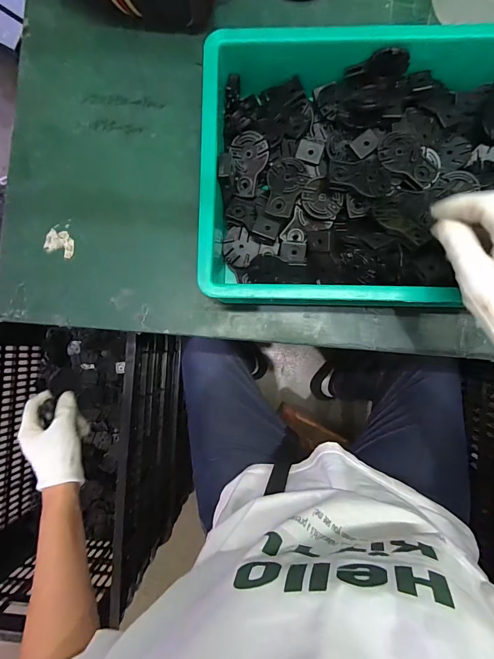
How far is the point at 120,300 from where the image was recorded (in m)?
0.43

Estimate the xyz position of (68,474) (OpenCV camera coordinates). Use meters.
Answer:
(-0.211, 0.174, 0.412)

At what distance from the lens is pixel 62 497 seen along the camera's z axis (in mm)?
395

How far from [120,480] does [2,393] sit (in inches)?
15.16

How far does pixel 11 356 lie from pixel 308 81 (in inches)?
30.34

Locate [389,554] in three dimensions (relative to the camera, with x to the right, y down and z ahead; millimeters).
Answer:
(117, 185, 282)

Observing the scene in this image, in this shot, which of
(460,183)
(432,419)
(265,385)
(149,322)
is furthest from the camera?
(265,385)

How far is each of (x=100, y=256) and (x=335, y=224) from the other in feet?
0.92

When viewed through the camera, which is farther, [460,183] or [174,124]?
[174,124]

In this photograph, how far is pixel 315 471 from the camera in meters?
0.48

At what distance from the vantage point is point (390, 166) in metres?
0.35

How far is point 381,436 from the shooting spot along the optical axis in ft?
1.86

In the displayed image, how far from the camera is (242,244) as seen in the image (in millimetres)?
392

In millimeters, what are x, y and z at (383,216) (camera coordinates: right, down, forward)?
(132, -108, 343)

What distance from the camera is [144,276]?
433 mm

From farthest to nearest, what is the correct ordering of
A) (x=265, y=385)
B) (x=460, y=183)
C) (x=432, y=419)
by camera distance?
(x=265, y=385) > (x=432, y=419) > (x=460, y=183)

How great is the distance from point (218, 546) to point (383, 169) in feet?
1.44

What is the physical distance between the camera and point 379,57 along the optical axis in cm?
36.0

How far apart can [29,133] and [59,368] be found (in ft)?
1.74

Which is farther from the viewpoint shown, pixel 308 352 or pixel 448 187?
pixel 308 352

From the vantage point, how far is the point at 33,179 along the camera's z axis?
17.26 inches

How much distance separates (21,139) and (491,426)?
0.80m

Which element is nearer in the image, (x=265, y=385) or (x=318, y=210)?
(x=318, y=210)
